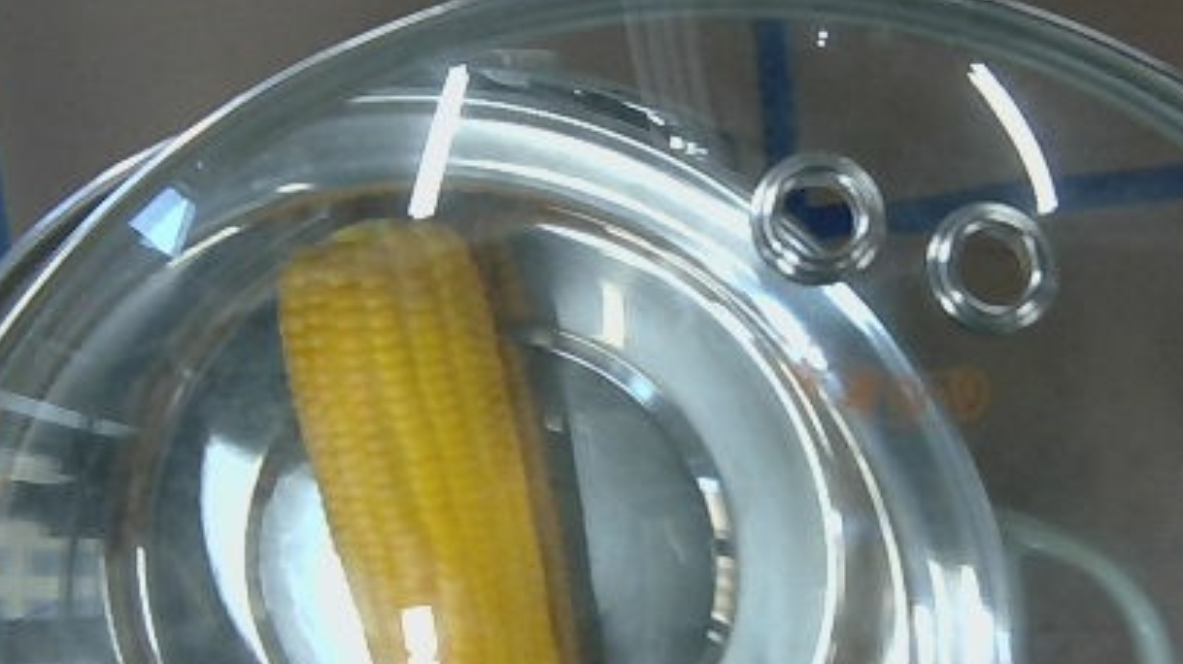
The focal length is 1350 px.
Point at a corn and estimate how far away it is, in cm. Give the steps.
Location: (406, 403)
Edges: (336, 549), (540, 489)
Apparent size = √((540 - 336)² + (549 - 489)²) = 213 px
Physical size ≈ 4.9 cm
Distance from the camera = focal length × physical size / apparent size = 1350 × 4.9 / 213 = 31.1 cm
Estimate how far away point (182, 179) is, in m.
0.207
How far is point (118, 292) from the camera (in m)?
0.220
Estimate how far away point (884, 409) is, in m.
0.285
